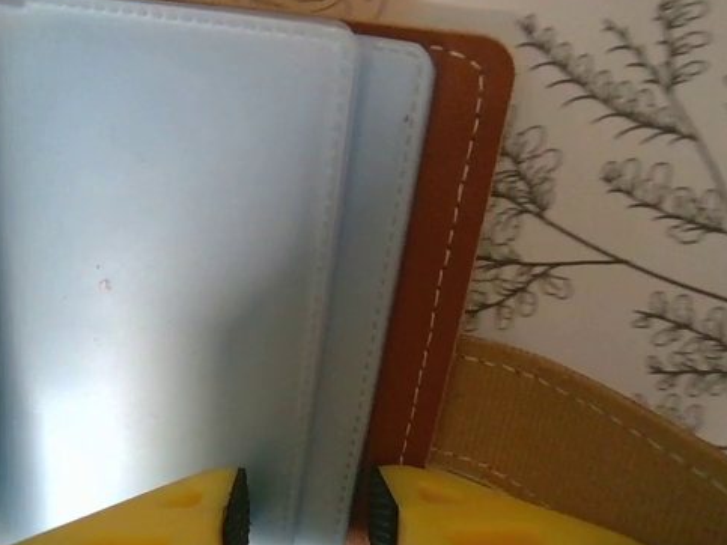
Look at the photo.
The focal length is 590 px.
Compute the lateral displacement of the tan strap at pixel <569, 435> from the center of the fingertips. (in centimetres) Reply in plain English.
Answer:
To line the gripper up with the tan strap at pixel <569, 435>, it needs to move 3.7 cm right.
